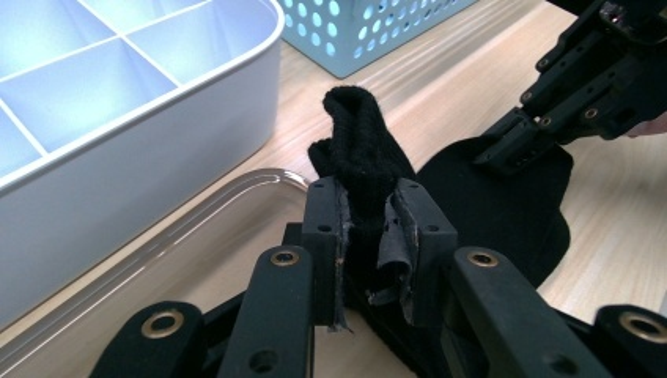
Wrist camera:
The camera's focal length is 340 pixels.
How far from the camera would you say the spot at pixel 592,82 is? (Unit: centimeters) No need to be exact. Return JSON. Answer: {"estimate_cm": 17}
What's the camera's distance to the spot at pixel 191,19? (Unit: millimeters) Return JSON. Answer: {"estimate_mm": 201}
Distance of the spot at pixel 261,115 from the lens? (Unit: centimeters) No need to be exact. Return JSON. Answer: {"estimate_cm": 19}
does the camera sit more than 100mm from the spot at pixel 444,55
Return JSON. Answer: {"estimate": true}
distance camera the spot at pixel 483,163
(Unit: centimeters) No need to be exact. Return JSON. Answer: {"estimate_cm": 22}
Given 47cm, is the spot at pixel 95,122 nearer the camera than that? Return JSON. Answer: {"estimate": true}
